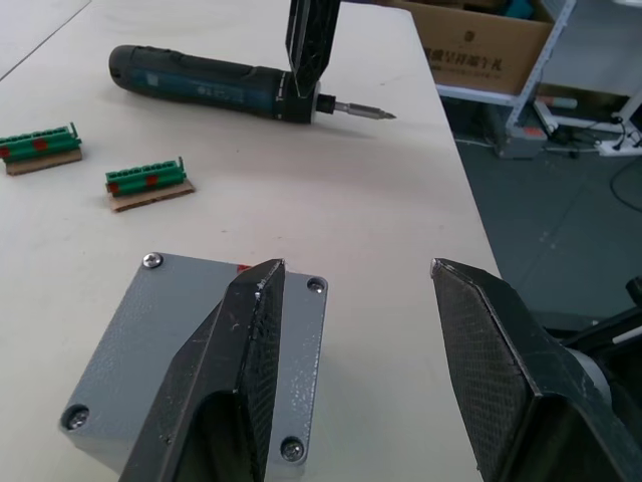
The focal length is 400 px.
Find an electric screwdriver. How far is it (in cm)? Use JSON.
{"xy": [147, 70], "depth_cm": 30.9}
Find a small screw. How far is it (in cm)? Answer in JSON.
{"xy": [152, 260], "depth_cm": 15.8}
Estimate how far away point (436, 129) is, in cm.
36.0
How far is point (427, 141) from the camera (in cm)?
34.5
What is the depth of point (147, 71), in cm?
30.9
